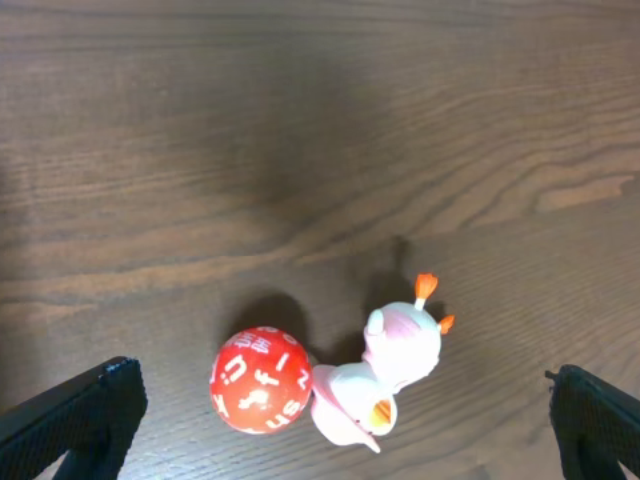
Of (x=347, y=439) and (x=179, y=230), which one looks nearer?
(x=347, y=439)

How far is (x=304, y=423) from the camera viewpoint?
30.9cm

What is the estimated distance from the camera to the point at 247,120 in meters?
0.35

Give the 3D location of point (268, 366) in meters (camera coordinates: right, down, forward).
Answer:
(-0.029, 0.073, 0.253)

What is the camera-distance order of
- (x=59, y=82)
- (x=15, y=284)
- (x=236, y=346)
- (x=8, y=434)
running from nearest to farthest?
(x=8, y=434), (x=236, y=346), (x=15, y=284), (x=59, y=82)

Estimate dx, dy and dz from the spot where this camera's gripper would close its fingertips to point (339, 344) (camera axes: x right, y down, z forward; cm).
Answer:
(1.0, 4.4, 23.0)

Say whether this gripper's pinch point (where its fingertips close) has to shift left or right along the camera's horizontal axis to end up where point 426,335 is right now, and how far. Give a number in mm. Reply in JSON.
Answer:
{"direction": "right", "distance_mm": 66}

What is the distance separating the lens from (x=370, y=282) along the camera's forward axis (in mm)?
339

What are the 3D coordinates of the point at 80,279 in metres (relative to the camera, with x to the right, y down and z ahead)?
(-0.164, 0.027, 0.304)

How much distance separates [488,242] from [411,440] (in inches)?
6.81

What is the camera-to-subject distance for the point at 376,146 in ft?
1.20

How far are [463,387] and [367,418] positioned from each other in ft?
0.35

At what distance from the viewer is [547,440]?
337mm

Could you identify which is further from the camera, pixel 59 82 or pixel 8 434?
pixel 59 82

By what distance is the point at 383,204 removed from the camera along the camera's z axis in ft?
1.16

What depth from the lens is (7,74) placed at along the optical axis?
1.064 feet

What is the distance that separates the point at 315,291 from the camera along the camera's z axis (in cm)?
33.0

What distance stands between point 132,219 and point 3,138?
0.348 ft

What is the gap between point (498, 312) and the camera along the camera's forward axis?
0.35m

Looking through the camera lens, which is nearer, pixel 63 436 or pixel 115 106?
pixel 63 436

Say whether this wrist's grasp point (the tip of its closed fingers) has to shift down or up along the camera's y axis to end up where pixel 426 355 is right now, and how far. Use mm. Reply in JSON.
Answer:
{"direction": "down", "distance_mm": 42}

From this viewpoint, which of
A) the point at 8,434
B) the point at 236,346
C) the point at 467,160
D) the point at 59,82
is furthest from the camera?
the point at 467,160

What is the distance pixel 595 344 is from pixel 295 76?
34.7 centimetres

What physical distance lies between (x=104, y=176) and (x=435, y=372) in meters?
0.29

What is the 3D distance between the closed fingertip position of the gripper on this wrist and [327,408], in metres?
0.20

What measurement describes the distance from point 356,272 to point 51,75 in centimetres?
27.3

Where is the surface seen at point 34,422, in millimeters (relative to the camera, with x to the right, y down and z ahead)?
(-45, 29, 71)
